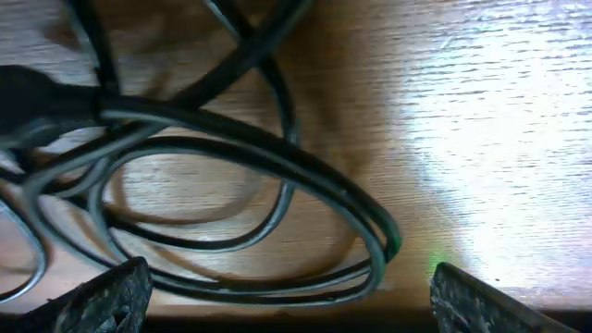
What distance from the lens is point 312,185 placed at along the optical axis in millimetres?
101

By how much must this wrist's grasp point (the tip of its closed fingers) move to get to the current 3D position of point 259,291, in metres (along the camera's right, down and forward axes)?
(-0.020, 0.041, 0.086)

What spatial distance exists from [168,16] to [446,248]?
0.495 feet

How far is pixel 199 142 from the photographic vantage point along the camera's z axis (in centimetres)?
10.0

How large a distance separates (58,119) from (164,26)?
40mm

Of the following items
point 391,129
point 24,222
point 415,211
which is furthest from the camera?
point 24,222

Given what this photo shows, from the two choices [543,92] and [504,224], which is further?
[504,224]

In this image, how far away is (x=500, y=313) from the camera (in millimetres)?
64

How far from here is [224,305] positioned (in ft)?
0.66

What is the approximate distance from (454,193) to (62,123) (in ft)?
0.45

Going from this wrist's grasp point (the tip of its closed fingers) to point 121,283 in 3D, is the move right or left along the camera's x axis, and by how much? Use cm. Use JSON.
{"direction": "left", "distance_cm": 4.5}

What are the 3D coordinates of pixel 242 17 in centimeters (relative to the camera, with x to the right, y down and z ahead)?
(-1.4, -4.2, 8.5)

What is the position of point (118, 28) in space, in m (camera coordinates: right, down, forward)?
(-0.053, -0.042, 0.091)

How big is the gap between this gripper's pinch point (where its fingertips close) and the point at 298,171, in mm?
33

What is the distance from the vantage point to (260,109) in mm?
105

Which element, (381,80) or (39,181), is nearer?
(381,80)

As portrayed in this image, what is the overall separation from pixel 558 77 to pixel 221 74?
0.10 meters

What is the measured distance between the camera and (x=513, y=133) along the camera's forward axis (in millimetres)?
103

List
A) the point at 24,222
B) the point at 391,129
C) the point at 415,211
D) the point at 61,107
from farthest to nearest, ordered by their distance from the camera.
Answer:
1. the point at 24,222
2. the point at 415,211
3. the point at 391,129
4. the point at 61,107

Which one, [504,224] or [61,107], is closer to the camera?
[61,107]

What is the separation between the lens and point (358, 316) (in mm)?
196

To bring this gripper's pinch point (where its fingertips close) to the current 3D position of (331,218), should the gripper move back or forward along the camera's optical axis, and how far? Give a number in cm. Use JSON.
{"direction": "forward", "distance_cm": 4.3}

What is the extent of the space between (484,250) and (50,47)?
0.20 m

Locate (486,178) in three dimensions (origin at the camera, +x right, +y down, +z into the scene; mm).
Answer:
(75, 5, 116)

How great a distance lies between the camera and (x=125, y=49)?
0.312 feet

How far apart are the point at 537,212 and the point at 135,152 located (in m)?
0.16

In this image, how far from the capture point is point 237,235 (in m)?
0.15
